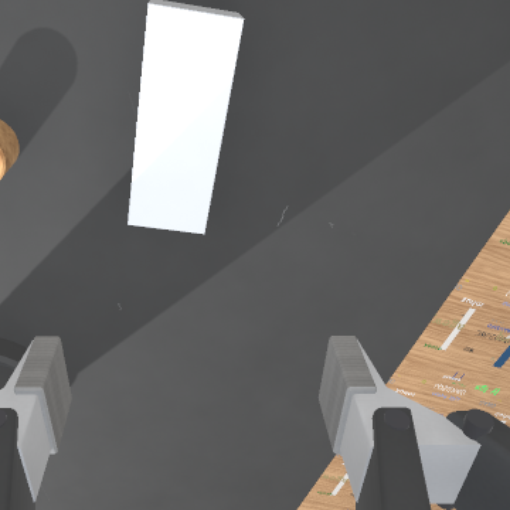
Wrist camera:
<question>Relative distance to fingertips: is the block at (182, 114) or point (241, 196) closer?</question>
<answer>block at (182, 114)</answer>
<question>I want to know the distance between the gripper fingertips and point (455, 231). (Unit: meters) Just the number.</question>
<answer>0.279</answer>
